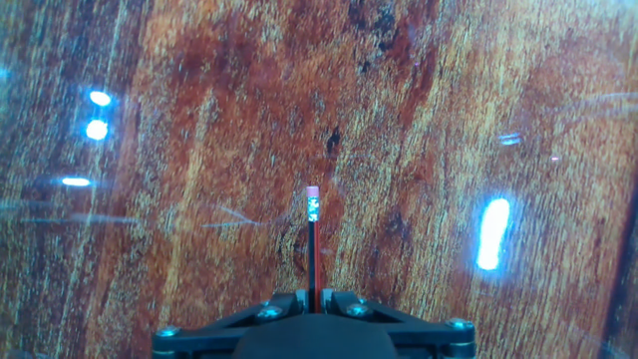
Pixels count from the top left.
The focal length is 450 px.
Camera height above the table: 0.309 m
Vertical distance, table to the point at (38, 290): 0.000 m
